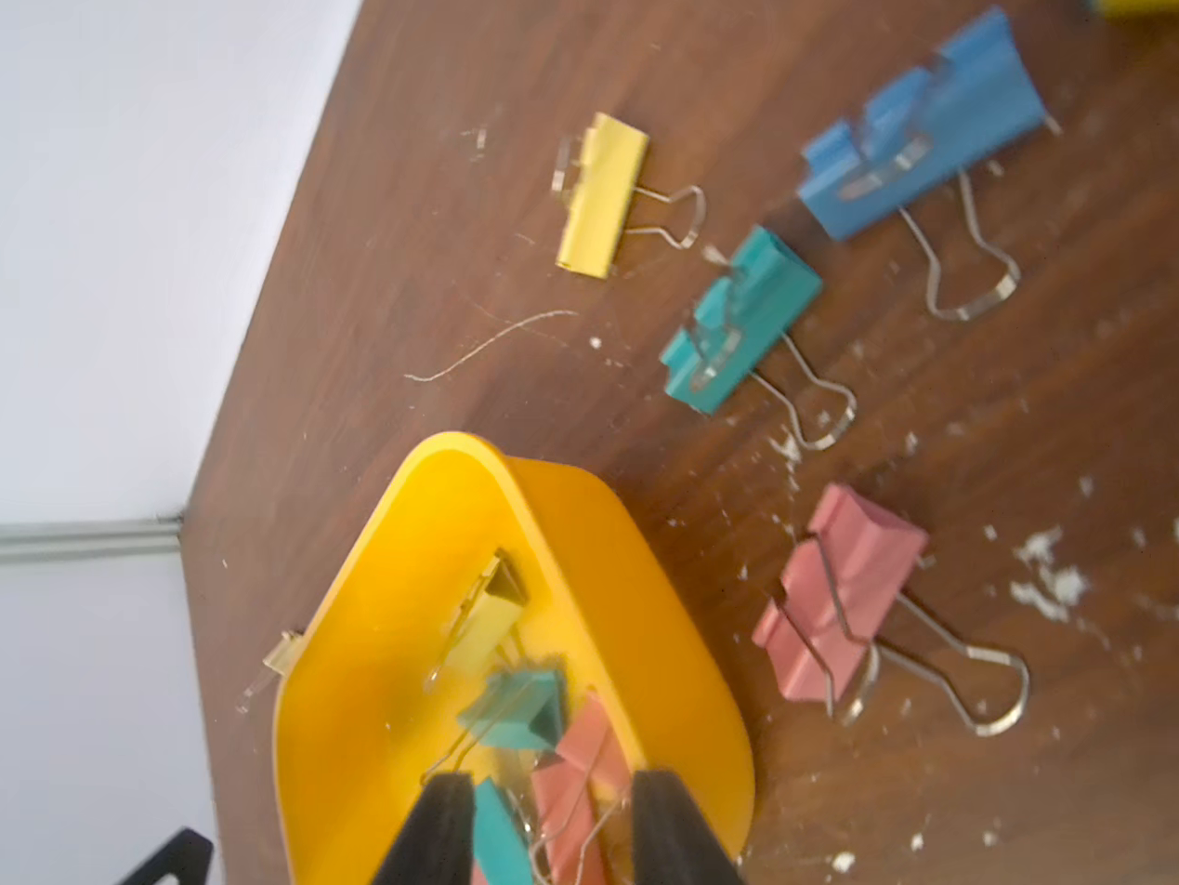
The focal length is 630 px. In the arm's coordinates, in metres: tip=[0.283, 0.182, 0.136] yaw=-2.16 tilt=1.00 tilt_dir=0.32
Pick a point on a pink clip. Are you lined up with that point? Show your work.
Pink clip: pixel (838, 608)
Spot straight below the gripper: (870, 677)
Gap right in the picture ~ -0.003 m
Gap up in the picture ~ 0.019 m
Picture right, in the arm's axes = (cos(yaw), sin(yaw)) = (cos(-2.16), sin(-2.16)) = (-0.556, -0.831)
Picture up, in the arm's axes = (-sin(yaw), cos(yaw)) = (0.831, -0.556)
Move = gap right * picture right + gap up * picture up = -0.003 * (-0.556, -0.831) + 0.019 * (0.831, -0.556) = (0.017, -0.008) m
New position = tip + move = (0.283, 0.182) + (0.017, -0.008) = (0.300, 0.174) m
Distance to move = sqrt(0.017**2 + (-0.008)**2) = 0.019 m
Lined up (within 0.02 m)? 0.019 < 0.02, so yes
